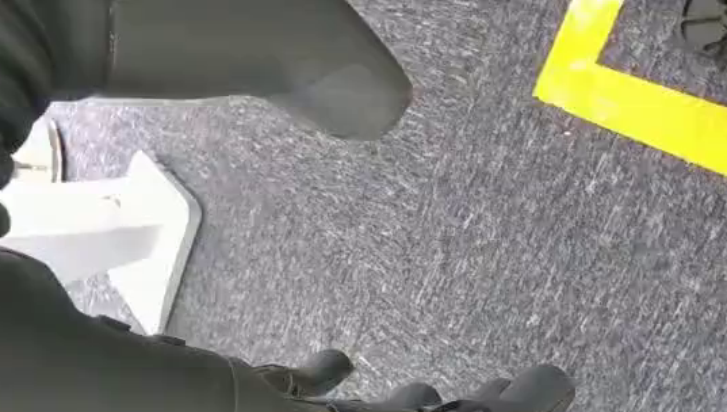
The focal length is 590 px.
- Give the 3D distance separating pixel x=696, y=311 and pixel x=362, y=286.
- 0.392 m
- Give the 3D distance separating pixel x=611, y=399 and pixel x=121, y=278.
- 0.867 m
- Give the 3D distance separating pixel x=540, y=113 and pixel x=542, y=263.
- 0.153 m
- Depth comparison between pixel x=362, y=286 and pixel x=121, y=278: which is farther?
- pixel x=121, y=278
- Work out whether pixel x=252, y=293 or pixel x=611, y=399 is the more distant one.
- pixel x=252, y=293
- What is the distance between the camera and pixel x=696, y=311?
- 0.482 m
